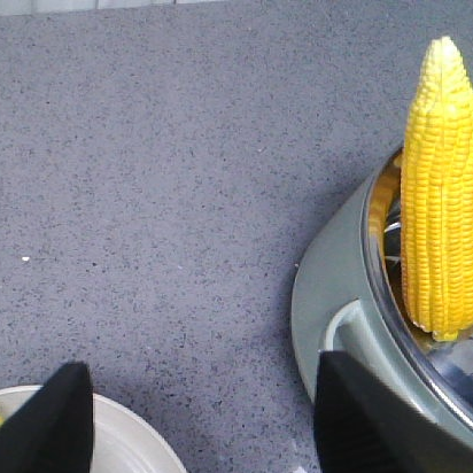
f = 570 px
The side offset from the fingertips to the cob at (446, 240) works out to 14.4cm right.
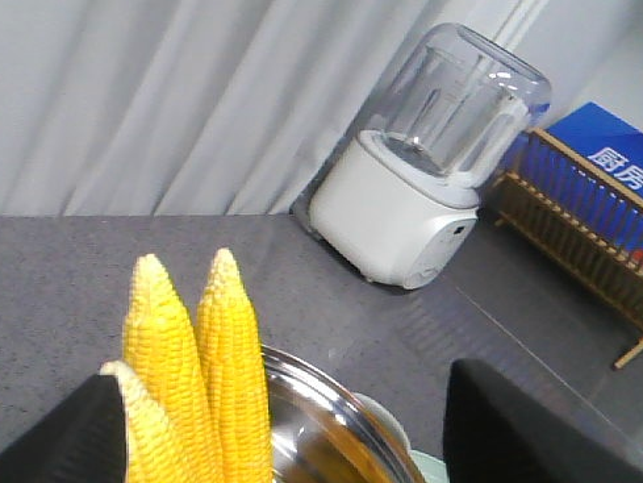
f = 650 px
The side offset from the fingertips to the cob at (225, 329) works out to 3.3cm left.
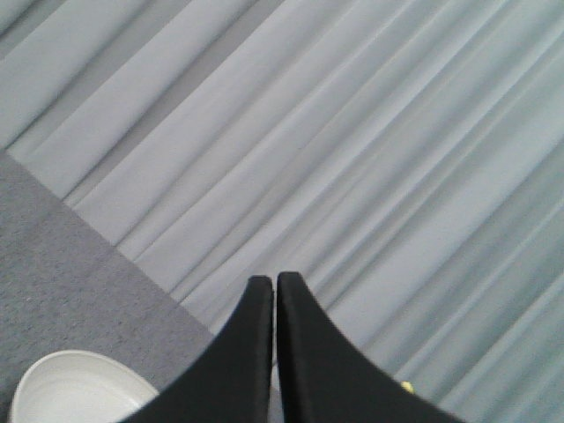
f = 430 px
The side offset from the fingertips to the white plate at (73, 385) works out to 17.3cm left.
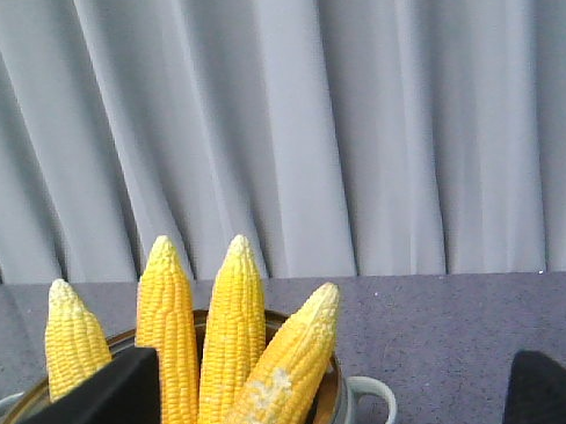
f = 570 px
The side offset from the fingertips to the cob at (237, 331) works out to 7.0cm left.
